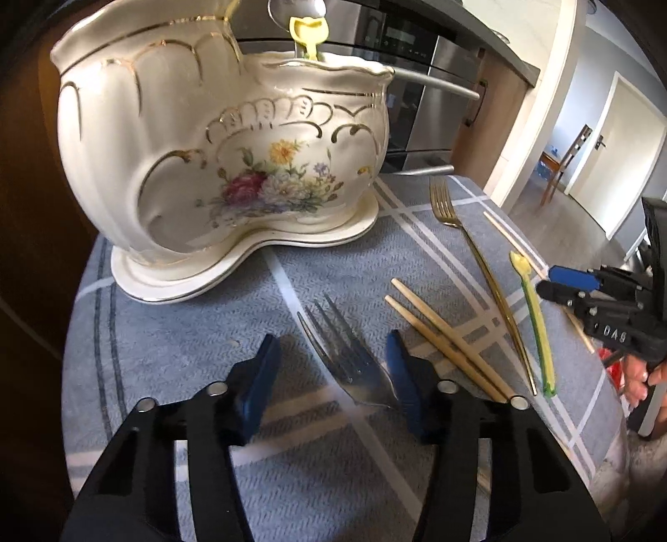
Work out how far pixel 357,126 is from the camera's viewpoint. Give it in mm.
Somewhere near 97 millimeters.

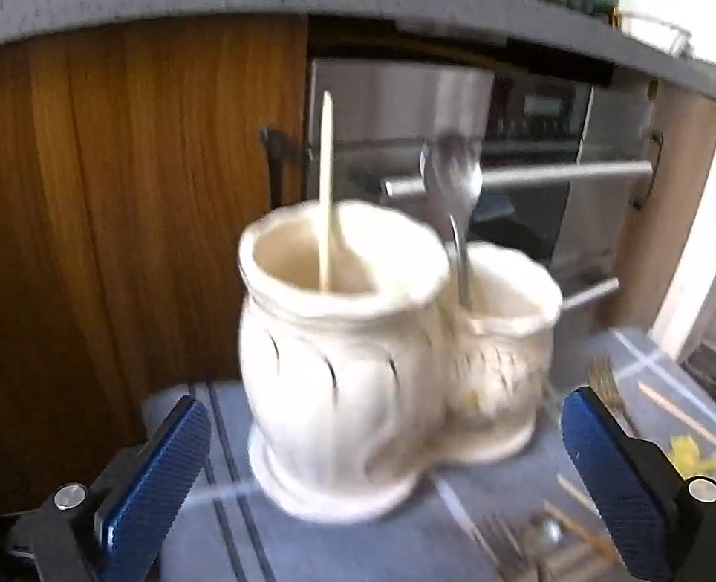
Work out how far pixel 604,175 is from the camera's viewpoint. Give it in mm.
Somewhere near 521 millimeters.

